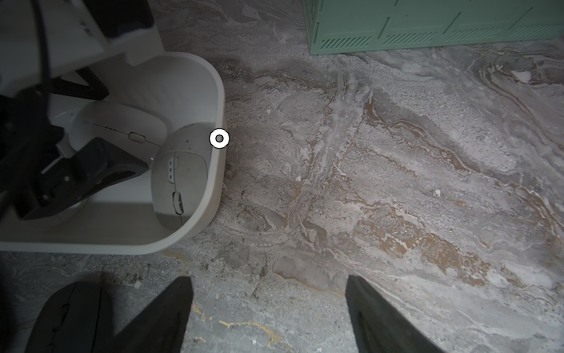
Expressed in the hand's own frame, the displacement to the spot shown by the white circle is 4.2 centimetres to the left, 4.1 centimetres up and 9.2 centimetres forward.
